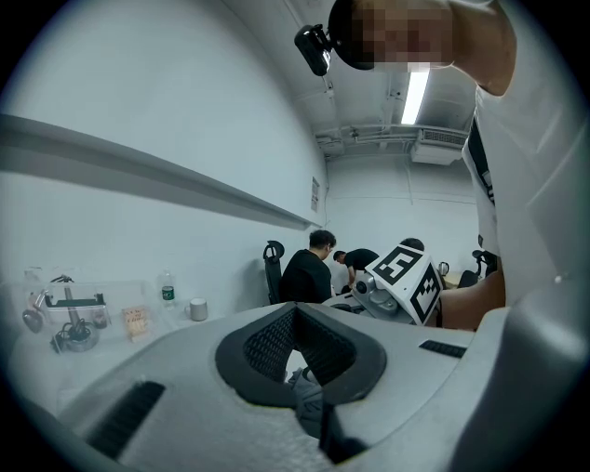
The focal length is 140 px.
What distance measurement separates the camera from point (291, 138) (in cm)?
145.3

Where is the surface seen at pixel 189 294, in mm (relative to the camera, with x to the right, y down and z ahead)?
(-642, 357, 709)

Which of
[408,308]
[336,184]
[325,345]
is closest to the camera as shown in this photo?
[325,345]

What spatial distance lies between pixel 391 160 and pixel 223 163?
3.13m

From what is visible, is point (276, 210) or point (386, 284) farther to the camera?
point (276, 210)

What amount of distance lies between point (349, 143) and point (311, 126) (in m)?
0.92

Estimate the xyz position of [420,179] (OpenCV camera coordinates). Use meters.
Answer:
(2.485, -1.111, 2.147)

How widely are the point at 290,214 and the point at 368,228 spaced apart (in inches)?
68.28

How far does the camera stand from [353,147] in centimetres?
263.0

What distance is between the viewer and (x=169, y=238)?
60.9cm

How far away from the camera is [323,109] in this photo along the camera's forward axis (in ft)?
5.41

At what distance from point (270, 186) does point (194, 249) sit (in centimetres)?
77.2

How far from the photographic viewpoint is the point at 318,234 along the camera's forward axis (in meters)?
1.24

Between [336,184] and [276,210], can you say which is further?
[336,184]

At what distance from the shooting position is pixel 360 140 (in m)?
2.19

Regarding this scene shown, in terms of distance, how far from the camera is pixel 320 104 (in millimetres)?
1567

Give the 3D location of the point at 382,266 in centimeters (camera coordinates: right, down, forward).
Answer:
(11.4, 4.0, 16.5)

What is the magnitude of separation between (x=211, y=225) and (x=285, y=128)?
1274mm

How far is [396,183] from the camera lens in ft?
7.68

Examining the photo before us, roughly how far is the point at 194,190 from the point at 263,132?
0.75 metres

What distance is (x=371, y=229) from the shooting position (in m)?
2.53

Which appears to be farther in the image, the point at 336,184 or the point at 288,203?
the point at 336,184

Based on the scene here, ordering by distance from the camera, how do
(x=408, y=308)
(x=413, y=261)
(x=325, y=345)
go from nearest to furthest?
(x=325, y=345) < (x=408, y=308) < (x=413, y=261)
